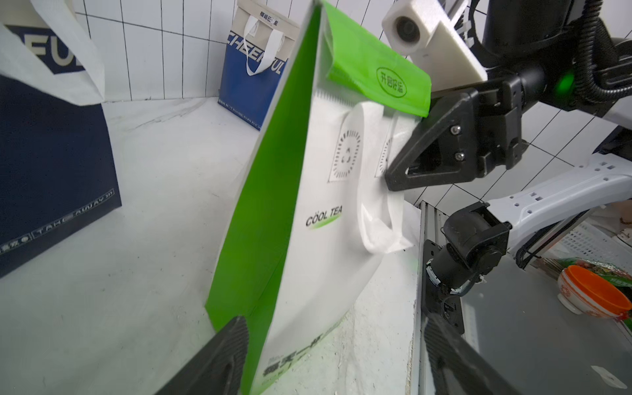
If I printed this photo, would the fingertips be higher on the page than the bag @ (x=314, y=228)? No.
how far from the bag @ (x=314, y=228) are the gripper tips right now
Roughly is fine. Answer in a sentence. I estimate 5 cm.
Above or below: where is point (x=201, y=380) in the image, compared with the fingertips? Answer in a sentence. In the image, point (x=201, y=380) is below the fingertips.
